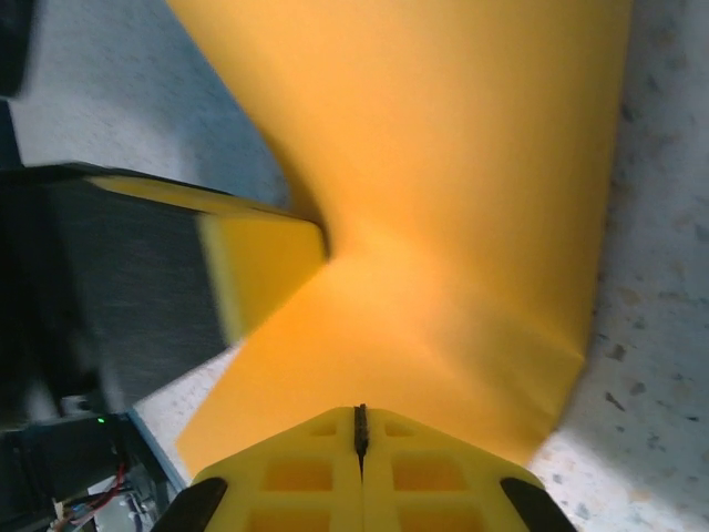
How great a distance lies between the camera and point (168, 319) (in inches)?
4.19

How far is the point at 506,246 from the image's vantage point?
0.092 meters

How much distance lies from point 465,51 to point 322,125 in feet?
0.158

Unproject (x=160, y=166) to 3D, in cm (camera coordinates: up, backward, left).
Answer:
(5.2, -21.6, 9.8)

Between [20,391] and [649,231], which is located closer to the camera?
[649,231]

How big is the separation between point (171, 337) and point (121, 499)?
0.440 metres

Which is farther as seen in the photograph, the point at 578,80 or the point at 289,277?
the point at 289,277

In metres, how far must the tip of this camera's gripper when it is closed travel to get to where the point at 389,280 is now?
0.042

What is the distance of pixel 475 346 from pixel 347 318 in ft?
0.148

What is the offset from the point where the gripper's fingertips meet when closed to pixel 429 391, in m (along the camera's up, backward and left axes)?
(0.002, -0.025, -0.018)

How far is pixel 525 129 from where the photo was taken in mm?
84

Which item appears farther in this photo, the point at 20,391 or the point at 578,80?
the point at 20,391

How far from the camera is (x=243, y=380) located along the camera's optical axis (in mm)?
203

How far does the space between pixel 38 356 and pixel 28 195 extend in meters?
0.040

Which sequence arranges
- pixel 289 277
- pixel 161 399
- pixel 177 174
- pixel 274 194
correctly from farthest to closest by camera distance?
pixel 161 399
pixel 177 174
pixel 274 194
pixel 289 277

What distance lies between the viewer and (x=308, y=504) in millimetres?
57

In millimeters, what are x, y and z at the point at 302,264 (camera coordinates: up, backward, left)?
(2, -125, 15)

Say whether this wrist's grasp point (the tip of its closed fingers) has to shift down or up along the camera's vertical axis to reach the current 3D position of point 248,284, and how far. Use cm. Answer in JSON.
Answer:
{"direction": "up", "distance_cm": 3.1}

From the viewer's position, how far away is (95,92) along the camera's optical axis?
0.262 m

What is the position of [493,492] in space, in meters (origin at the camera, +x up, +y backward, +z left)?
(-0.030, -0.058, -0.019)

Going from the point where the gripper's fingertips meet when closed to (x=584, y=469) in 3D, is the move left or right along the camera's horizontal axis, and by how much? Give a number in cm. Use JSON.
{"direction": "right", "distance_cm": 4.7}

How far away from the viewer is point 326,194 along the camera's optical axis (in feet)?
0.427

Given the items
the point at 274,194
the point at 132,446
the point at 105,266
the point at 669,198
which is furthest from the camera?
the point at 132,446

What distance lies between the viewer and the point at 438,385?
0.115m

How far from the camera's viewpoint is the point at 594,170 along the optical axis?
0.253ft

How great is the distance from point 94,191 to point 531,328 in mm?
102
